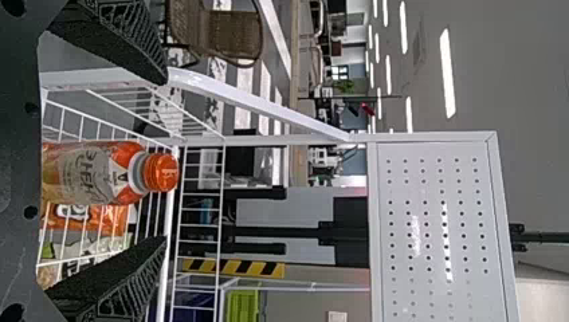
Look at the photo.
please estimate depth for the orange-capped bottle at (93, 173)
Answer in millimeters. Estimated at 268mm.
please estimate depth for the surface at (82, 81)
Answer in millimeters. Estimated at 272mm.
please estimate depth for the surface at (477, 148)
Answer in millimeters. Estimated at 433mm.
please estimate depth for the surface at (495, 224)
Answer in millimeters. Estimated at 411mm.
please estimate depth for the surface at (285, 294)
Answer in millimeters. Estimated at 2008mm.
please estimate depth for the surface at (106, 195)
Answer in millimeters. Estimated at 270mm.
